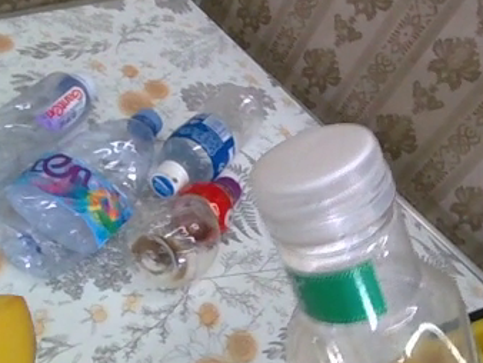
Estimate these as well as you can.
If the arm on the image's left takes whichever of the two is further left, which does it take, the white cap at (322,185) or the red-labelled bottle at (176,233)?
The red-labelled bottle

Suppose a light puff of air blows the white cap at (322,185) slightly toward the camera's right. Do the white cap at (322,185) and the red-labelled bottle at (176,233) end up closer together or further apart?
Further apart

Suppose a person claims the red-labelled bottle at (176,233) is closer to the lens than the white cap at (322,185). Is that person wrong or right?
Wrong

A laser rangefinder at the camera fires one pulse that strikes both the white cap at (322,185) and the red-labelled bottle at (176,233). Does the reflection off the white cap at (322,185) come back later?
No

